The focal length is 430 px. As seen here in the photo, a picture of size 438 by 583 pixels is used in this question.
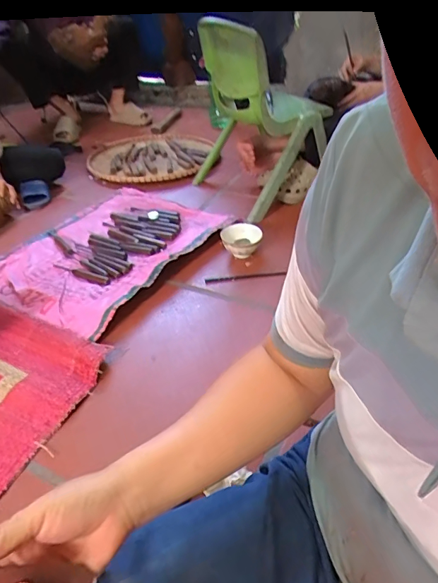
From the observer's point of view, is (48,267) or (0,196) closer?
(48,267)

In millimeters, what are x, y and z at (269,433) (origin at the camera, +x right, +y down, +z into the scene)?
(46, 129, 393)

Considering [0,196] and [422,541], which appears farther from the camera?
[0,196]

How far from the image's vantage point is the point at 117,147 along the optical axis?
171.8cm

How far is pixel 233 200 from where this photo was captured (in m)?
1.368

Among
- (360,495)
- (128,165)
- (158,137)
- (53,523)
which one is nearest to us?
(53,523)

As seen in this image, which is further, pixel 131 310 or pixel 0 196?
pixel 0 196

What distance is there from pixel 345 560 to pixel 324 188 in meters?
0.296

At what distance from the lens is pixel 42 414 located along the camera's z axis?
0.756 m

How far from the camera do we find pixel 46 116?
194.8cm

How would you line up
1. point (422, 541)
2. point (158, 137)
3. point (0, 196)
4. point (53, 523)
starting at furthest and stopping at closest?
point (158, 137) > point (0, 196) > point (53, 523) > point (422, 541)

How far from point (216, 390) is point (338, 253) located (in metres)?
0.191

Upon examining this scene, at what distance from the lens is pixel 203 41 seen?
1.264 metres

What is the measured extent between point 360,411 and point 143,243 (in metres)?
0.956

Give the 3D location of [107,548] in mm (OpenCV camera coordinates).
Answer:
(-84, 192, 323)

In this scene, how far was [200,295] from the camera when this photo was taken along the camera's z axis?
100.7 centimetres

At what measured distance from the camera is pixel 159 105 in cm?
203.9

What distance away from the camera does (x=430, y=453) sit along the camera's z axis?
0.791 feet

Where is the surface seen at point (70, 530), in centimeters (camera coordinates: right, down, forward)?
(-10.7, 17.2, 31.1)

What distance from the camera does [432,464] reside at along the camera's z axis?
24.2cm

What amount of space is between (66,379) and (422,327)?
736 mm

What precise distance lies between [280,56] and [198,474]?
210.0cm

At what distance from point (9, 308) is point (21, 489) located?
1.438 feet
